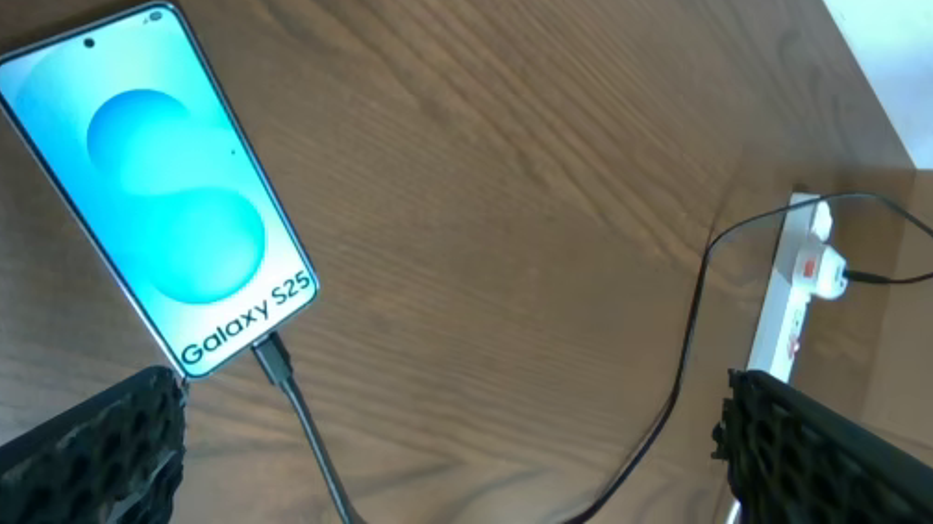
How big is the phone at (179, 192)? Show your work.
Real size ≈ 14.4 cm
Edges: (71, 29), (270, 328)
Size in pixels = √((270 - 71)² + (328 - 29)²) = 359 px
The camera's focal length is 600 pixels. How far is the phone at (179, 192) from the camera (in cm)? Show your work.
Depth = focal length · real size / size in pixels = 600 · 14.4 / 359 = 24.1 cm
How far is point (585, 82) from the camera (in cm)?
41.1
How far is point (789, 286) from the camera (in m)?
0.622
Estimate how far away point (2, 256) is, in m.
0.215
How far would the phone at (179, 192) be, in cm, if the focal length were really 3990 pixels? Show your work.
Depth = focal length · real size / size in pixels = 3990 · 14.4 / 359 = 160.0 cm
